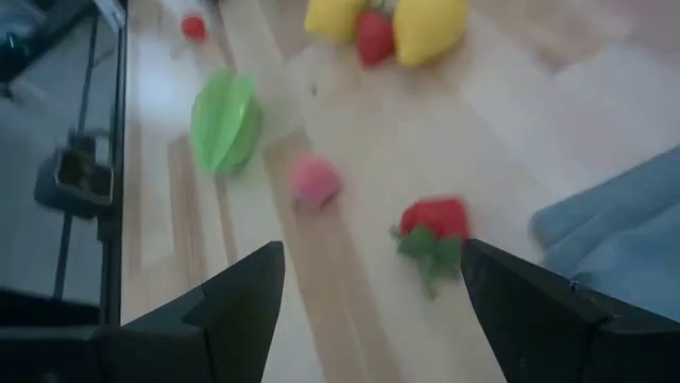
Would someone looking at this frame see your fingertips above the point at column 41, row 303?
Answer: Yes.
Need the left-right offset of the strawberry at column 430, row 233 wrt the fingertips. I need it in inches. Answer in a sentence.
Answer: The side-to-side move that centers the gripper on the strawberry at column 430, row 233 is 1.1 in right.
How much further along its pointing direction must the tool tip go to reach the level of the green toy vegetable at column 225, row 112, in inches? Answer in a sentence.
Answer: Moving straight along its axis, the tool tip reaches the level of the green toy vegetable at column 225, row 112 after 5.9 in.
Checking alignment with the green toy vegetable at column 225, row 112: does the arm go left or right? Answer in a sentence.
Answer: The lateral correction needed for the green toy vegetable at column 225, row 112 is to the left.
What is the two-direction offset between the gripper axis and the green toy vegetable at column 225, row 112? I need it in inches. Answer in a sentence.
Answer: The sideways and vertical offset from the gripper's axis to the green toy vegetable at column 225, row 112 is 3.6 in left and 1.0 in up.
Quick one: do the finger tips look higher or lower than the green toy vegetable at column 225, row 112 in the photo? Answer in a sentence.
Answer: The finger tips are lower in the photo.
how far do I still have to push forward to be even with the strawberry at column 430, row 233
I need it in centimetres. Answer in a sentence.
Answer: In the pointing direction, the distance still to close between the jaws and the strawberry at column 430, row 233 is 3.7 cm.
